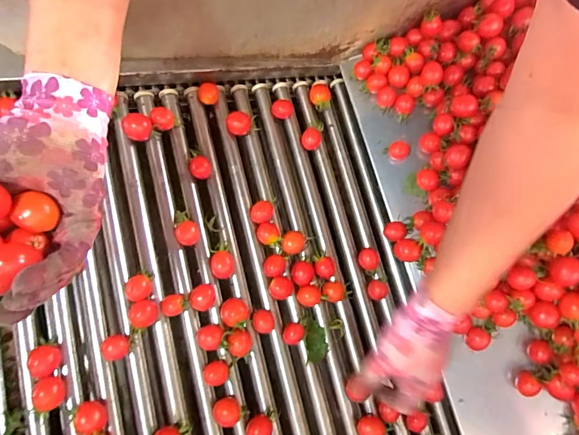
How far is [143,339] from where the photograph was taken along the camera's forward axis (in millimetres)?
415

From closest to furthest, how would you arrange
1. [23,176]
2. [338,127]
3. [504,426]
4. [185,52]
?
1. [23,176]
2. [185,52]
3. [338,127]
4. [504,426]

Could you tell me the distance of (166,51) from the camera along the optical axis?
44.7 cm

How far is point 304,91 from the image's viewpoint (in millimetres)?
569

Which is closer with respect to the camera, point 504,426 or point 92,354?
point 92,354

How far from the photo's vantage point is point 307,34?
48.9cm

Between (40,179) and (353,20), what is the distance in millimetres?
403

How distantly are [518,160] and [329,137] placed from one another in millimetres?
309

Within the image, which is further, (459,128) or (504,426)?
(504,426)

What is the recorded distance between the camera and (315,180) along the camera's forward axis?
21.28 inches

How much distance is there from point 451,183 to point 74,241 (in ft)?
1.386

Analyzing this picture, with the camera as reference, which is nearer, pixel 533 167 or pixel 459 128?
pixel 533 167

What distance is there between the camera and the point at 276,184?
0.520m

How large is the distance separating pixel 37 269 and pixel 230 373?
25.8 cm

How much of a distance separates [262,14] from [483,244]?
1.102ft

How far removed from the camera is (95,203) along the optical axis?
0.920 feet

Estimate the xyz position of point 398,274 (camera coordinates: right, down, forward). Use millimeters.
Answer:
(149, 78, 532)

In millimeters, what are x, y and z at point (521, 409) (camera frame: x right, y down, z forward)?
(631, 521, 1057)

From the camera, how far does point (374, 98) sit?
562mm

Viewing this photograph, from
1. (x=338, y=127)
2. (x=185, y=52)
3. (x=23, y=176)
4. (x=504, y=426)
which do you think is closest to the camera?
(x=23, y=176)

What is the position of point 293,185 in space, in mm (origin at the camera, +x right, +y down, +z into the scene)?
(6, -43, 525)

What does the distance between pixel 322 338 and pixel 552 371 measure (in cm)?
26.1

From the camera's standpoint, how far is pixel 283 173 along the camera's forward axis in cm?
52.4
